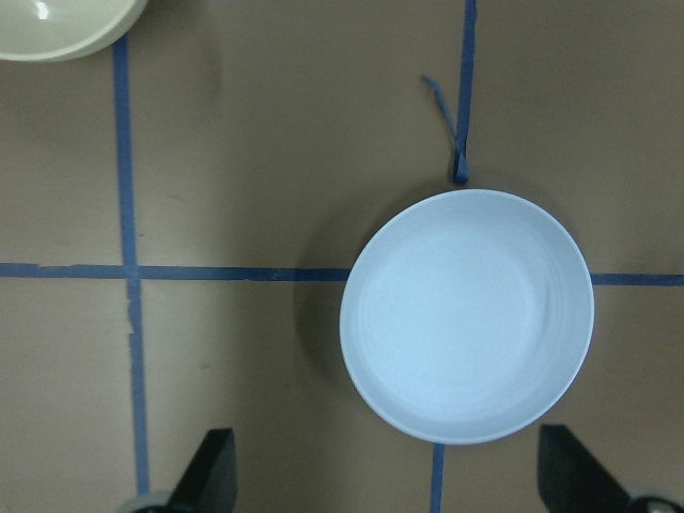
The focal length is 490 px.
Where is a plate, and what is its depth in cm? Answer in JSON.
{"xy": [466, 314], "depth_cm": 45.0}
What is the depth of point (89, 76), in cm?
42.2
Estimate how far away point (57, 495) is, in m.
0.482
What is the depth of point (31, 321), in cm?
45.4
